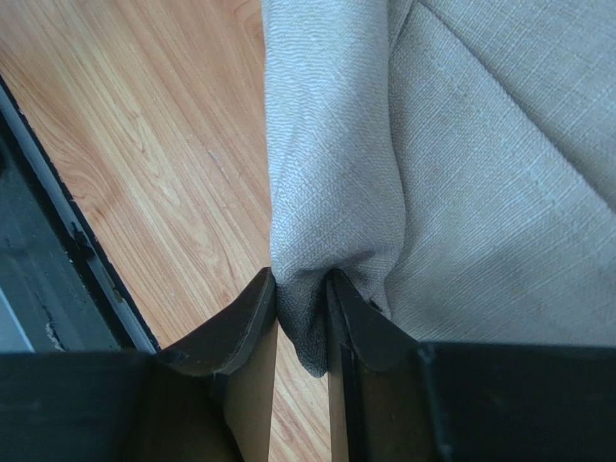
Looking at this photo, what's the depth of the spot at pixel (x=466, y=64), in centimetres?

12.0 cm

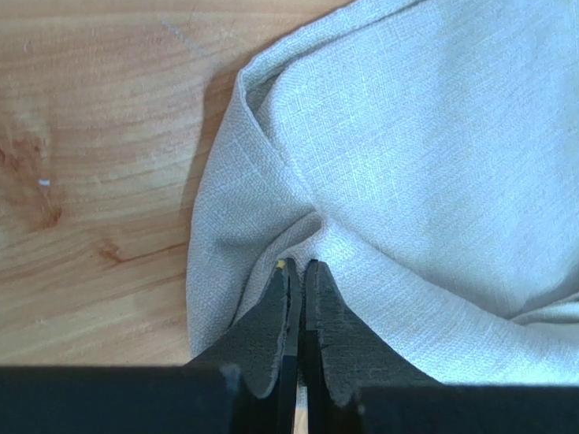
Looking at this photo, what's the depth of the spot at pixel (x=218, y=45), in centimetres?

14.7 cm

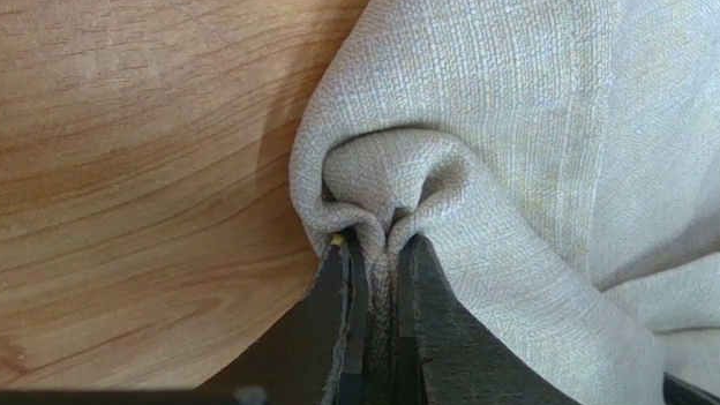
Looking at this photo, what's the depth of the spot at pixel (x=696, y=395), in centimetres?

24.0 cm

